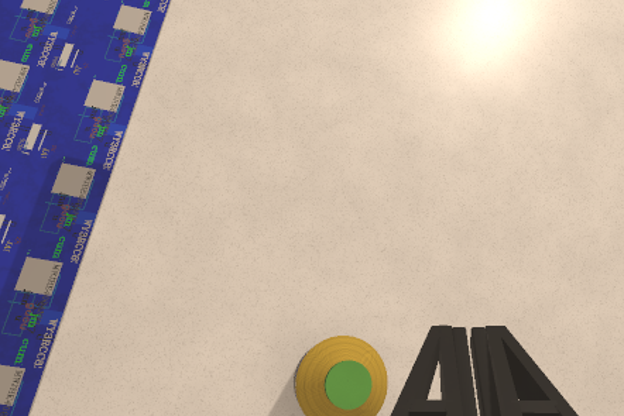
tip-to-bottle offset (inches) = left 2.1, down 8.3 and forward 7.8
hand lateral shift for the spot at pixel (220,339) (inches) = left 6.8
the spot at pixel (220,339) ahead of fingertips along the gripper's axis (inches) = 12.2
